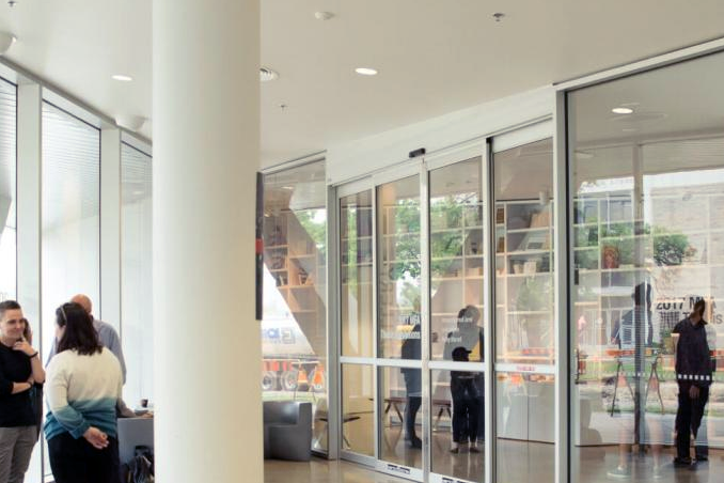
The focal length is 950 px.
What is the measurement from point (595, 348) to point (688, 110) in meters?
1.81

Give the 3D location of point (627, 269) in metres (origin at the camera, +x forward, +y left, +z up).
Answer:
(6.54, -1.86, -0.20)

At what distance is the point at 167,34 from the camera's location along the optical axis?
3.86m

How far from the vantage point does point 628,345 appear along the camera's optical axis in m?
6.48

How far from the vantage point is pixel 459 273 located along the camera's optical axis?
846 cm

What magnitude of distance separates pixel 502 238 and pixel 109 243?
13.4 ft

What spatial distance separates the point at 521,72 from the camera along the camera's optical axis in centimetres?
695

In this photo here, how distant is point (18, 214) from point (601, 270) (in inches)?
188

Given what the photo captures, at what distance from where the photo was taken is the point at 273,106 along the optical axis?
835 centimetres

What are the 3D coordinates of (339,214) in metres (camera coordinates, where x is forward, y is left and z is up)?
(10.57, 0.25, 0.29)

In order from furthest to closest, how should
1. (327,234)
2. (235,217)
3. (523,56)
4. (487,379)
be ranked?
(327,234) > (487,379) > (523,56) > (235,217)

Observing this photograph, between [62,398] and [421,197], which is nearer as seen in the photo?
[62,398]

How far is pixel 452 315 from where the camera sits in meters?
8.51

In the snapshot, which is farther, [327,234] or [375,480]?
[327,234]

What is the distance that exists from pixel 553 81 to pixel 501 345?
2208mm

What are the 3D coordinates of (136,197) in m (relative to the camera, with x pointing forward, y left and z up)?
(11.06, 2.55, 0.49)

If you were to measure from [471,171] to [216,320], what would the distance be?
4.92 meters

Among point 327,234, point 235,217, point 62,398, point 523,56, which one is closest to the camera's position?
point 235,217

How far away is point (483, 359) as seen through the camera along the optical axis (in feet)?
26.5

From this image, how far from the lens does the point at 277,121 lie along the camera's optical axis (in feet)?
29.5

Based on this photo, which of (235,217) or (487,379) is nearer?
(235,217)

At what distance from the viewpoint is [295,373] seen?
10867mm

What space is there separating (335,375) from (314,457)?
3.15ft
